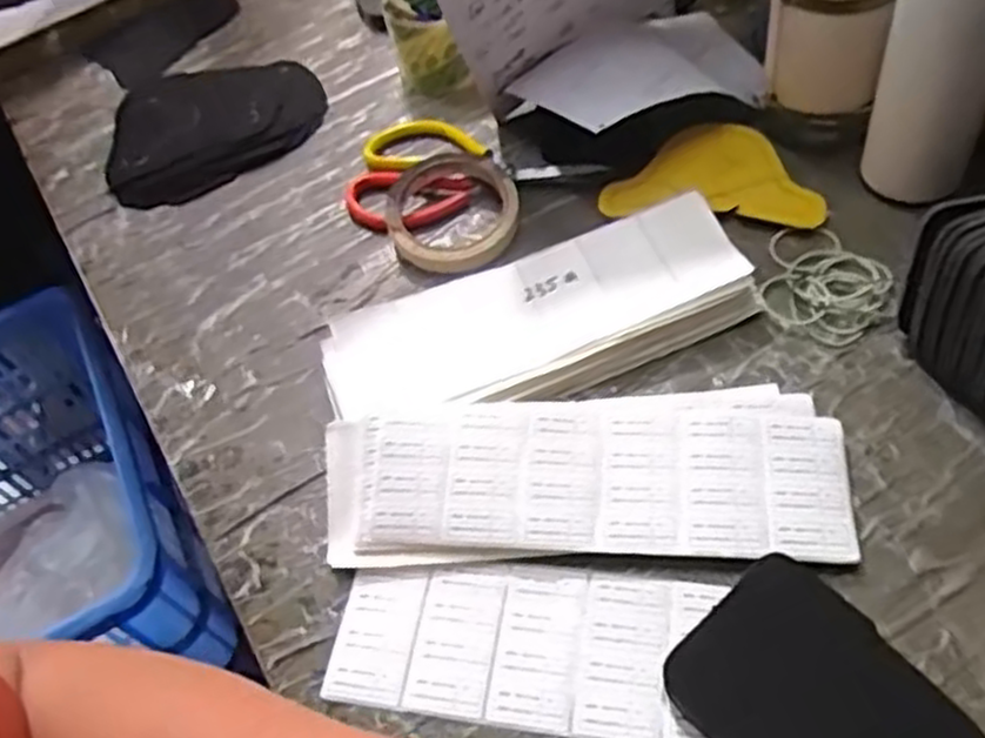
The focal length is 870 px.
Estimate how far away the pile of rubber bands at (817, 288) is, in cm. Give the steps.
Opposite edges: (757, 288), (893, 287)
Physical size ≈ 8.5 cm
Size in the image = √((893 − 757)² + (288 − 287)²) = 136 px
Depth = focal length × physical size / size in the image = 870 × 8.5 / 136 = 54.4 cm
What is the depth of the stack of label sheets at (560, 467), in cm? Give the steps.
Opposite edges: (328, 480), (849, 473)
Physical size ≈ 28.8 cm
Size in the image = √((849 − 328)² + (480 − 473)²) = 521 px
Depth = focal length × physical size / size in the image = 870 × 28.8 / 521 = 48.1 cm
